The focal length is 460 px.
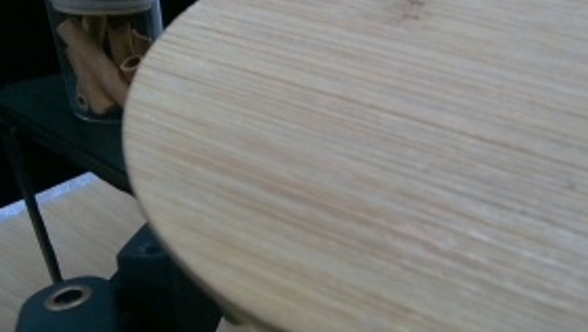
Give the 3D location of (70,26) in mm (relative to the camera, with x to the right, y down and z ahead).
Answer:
(-131, -83, 289)

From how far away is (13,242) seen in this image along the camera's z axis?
0.542 m

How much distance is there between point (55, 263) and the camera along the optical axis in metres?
0.413

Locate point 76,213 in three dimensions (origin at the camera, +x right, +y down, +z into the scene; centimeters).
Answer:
(-26.2, 5.8, 58.9)

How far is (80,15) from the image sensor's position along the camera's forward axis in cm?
28.4

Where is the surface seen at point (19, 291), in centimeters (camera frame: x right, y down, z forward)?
(-26.6, 12.3, 48.0)

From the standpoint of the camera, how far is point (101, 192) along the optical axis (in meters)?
0.628

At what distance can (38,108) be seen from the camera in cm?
32.9

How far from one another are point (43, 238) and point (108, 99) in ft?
0.523

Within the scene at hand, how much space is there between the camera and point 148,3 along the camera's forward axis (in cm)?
29.4

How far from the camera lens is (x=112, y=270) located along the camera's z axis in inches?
19.78

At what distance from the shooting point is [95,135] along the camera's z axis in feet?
0.971

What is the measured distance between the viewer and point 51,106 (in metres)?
0.332
